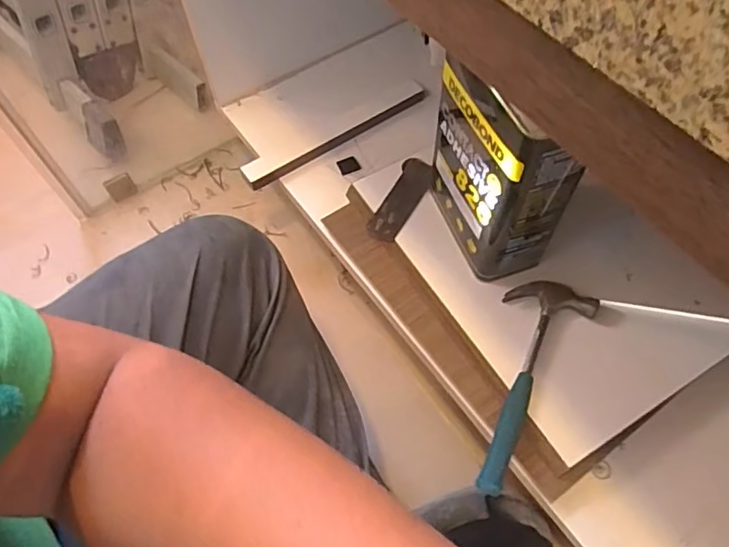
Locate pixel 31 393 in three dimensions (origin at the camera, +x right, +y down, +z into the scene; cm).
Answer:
(-13.4, 4.8, 21.7)

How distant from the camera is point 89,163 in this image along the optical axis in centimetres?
105.4

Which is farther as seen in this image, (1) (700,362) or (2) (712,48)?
(1) (700,362)

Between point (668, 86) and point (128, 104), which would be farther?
point (128, 104)

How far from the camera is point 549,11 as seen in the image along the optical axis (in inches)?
7.80

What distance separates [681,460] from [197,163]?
0.88 meters

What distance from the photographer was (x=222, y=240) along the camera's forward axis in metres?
0.52

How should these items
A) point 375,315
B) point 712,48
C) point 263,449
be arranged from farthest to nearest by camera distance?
point 375,315, point 263,449, point 712,48

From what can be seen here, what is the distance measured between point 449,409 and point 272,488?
1.954 feet

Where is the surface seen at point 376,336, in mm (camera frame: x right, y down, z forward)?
(19, 97, 837)

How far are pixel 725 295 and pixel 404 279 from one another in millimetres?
382

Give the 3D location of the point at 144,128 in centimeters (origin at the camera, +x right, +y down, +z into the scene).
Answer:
(-44.6, -29.4, 109.8)

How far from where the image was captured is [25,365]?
21.8 cm

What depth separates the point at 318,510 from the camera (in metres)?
0.20

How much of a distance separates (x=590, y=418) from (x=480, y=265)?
0.675 feet

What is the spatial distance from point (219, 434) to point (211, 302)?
27.6 cm

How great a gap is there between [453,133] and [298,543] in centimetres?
48.1

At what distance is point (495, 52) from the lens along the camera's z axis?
28.8cm

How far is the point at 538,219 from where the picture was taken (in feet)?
1.85

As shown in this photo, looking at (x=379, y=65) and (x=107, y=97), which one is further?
(x=107, y=97)

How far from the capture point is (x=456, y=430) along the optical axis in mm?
763

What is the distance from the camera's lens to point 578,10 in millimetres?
187

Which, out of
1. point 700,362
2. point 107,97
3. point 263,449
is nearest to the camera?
point 263,449
